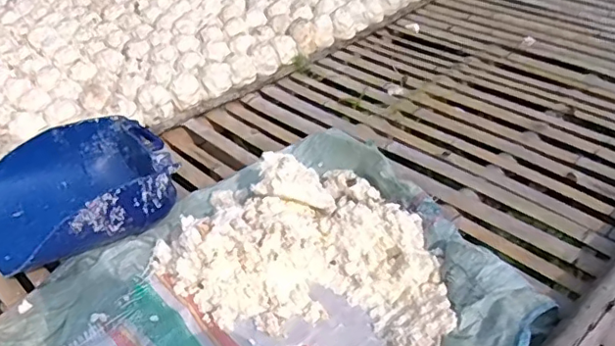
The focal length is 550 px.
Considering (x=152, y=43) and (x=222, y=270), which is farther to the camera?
(x=152, y=43)

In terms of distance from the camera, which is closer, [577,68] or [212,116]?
[212,116]

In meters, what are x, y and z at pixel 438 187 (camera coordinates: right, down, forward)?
(0.255, 0.031, 1.102)

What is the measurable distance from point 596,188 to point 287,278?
0.64m

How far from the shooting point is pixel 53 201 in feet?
3.47

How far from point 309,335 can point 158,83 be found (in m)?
0.77

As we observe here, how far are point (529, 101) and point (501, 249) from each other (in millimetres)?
528

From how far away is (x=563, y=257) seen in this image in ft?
3.09

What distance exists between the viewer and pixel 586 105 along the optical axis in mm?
1346

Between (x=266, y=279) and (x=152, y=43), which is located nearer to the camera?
(x=266, y=279)

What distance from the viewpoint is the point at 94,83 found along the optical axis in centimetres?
130.4

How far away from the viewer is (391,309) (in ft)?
2.78

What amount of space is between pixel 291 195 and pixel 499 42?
969 millimetres

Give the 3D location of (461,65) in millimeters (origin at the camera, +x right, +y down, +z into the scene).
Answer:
(417, -289, 1548)

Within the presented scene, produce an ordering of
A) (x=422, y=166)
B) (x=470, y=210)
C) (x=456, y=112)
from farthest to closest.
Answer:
(x=456, y=112), (x=422, y=166), (x=470, y=210)

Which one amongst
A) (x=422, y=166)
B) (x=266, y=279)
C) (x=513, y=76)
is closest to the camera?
(x=266, y=279)

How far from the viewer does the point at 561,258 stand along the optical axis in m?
0.94

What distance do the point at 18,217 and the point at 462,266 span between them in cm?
78.3

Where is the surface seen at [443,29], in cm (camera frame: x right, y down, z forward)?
(40.8, -42.9, 173.1)

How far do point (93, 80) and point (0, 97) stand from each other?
20.6 centimetres

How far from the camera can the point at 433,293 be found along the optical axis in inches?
33.41

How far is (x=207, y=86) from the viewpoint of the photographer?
1.37 metres

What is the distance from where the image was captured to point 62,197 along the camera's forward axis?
3.511 ft
